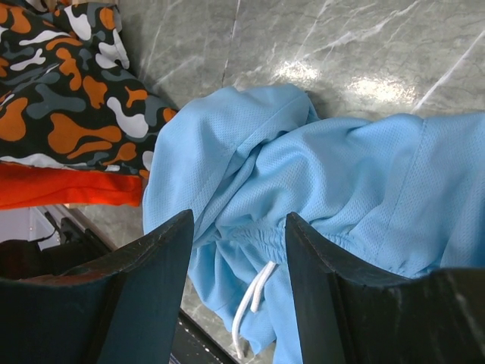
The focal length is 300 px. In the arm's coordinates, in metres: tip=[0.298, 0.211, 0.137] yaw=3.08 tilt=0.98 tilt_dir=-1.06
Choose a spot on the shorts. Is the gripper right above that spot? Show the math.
Shorts: pixel (341, 174)
Going straight down, the gripper lands at: (304, 200)
Offset right in the image: about 0.020 m
Offset up in the image: about 0.017 m
Image right, in the arm's axes = (cos(yaw), sin(yaw)) = (cos(3.08), sin(3.08)) = (-0.998, 0.062)
Image up, in the arm's axes = (-sin(yaw), cos(yaw)) = (-0.062, -0.998)
Move = offset right * image right + offset up * image up = 0.020 * (-0.998, 0.062) + 0.017 * (-0.062, -0.998) = (-0.021, -0.016) m
Target = tip + move = (0.298, 0.211) + (-0.021, -0.016) = (0.277, 0.195) m
Length of the move = sqrt((-0.021)^2 + (-0.016)^2) = 0.026 m
Lined up (within 0.02 m)? 0.026 >= 0.02, so no
